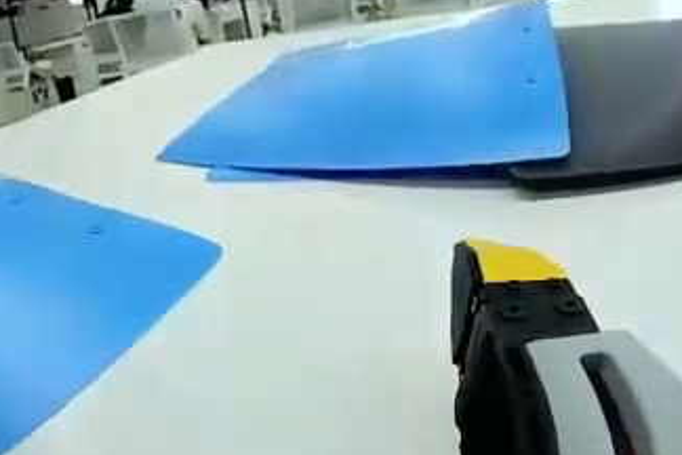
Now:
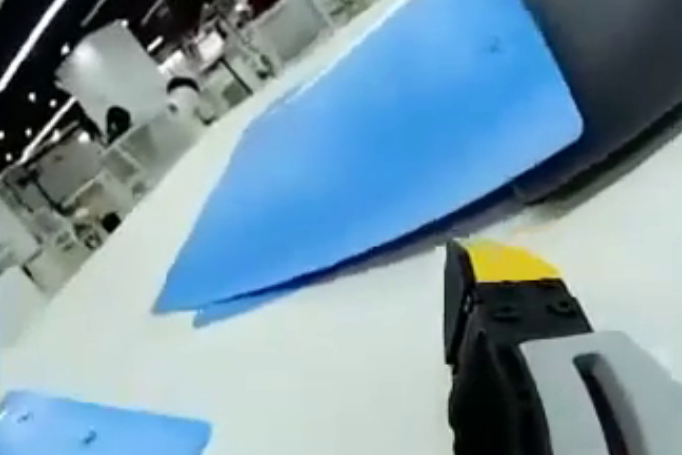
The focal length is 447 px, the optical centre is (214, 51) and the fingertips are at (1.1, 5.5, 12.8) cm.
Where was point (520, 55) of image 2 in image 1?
[545, 95]
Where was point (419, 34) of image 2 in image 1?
[466, 50]
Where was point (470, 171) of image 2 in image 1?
[479, 146]
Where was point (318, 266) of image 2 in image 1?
[328, 167]
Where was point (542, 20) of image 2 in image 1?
[568, 81]
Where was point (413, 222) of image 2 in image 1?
[413, 162]
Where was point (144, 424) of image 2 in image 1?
[152, 230]
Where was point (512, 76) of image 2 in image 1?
[533, 105]
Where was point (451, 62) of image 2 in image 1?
[486, 78]
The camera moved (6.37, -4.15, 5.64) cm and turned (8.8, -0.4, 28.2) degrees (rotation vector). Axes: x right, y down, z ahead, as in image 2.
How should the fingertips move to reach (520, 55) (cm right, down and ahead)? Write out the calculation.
In image 1: (545, 95)
Lens distortion: too large to triangulate
Depth ~ 17.2 cm
Right of the camera ~ 14.2 cm
Down from the camera ~ 0.2 cm
Offset = (right, down, depth) - fingertips = (14.2, 0.2, 17.2) - (1.1, 5.5, 12.8) = (13.1, -5.3, 4.4) cm
Is that point where the fingertips would close? no
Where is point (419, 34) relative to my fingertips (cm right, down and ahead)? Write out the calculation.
In image 1: (466, 50)
Lens distortion: too large to triangulate
Depth ~ 27.9 cm
Right of the camera ~ 13.8 cm
Down from the camera ~ -1.1 cm
Offset = (right, down, depth) - fingertips = (13.8, -1.1, 27.9) - (1.1, 5.5, 12.8) = (12.7, -6.6, 15.1) cm
Is that point where the fingertips would close? no
